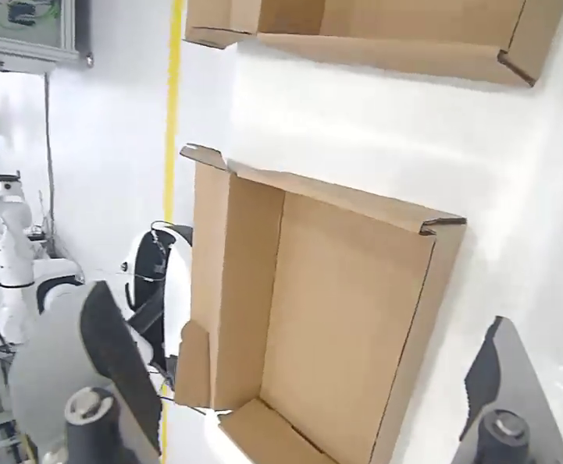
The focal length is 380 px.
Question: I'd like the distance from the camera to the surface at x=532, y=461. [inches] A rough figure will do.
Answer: 3 inches.

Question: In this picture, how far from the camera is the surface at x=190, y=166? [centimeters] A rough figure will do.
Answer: 196 centimeters.

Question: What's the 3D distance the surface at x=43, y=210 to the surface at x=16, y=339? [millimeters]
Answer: 3436 millimeters.

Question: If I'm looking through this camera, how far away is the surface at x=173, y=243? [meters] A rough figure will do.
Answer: 1.59 meters.

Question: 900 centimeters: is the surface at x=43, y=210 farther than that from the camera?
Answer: Nope.

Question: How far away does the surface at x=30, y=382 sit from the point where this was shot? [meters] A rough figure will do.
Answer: 0.08 meters.

